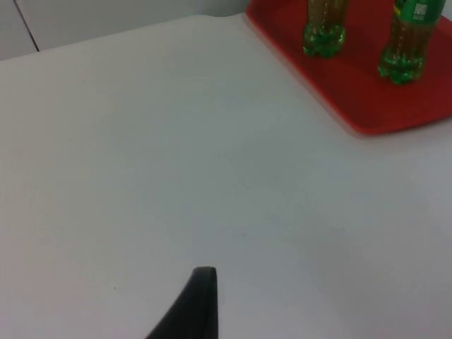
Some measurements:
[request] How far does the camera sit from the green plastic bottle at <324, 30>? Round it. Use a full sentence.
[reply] The distance from the camera to the green plastic bottle at <324, 30> is 24 in.
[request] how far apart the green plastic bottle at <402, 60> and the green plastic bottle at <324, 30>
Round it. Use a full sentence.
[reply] The real-world distance between the green plastic bottle at <402, 60> and the green plastic bottle at <324, 30> is approximately 5 in.
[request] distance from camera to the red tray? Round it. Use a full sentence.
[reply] From the viewpoint of this photo, the red tray is 24 in away.
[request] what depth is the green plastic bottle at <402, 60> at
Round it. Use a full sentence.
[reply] By my estimate, the green plastic bottle at <402, 60> is 22 in from the camera.
